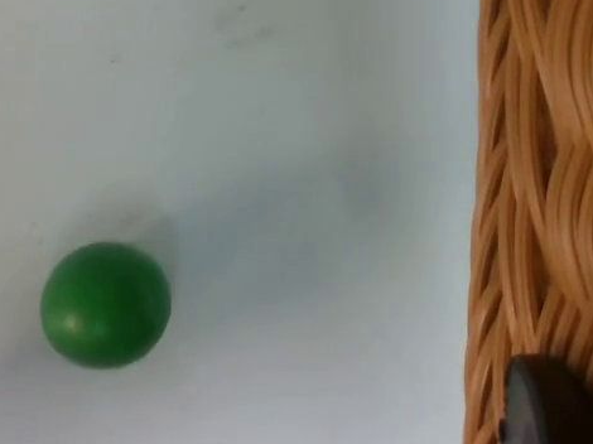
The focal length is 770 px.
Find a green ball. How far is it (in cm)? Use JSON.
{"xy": [107, 304], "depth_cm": 25.1}
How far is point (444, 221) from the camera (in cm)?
35.3
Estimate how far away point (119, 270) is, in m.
0.256
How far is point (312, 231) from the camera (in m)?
0.326
